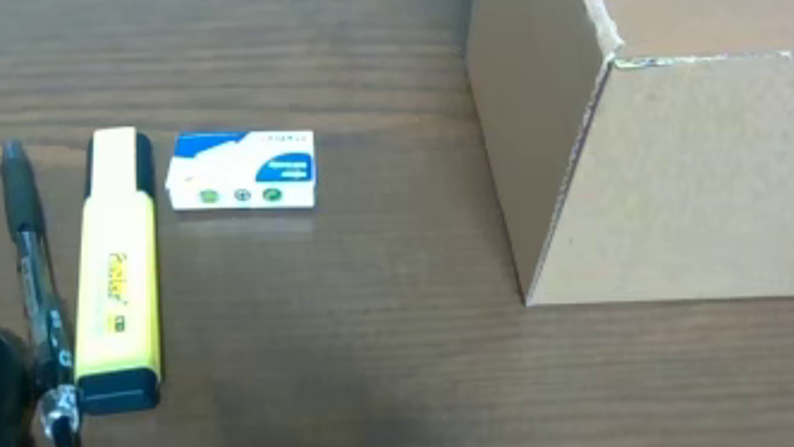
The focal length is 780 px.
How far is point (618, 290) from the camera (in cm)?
25.2
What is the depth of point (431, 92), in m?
0.33
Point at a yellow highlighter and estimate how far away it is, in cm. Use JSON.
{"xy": [115, 280], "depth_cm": 24.9}
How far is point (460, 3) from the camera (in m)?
0.37
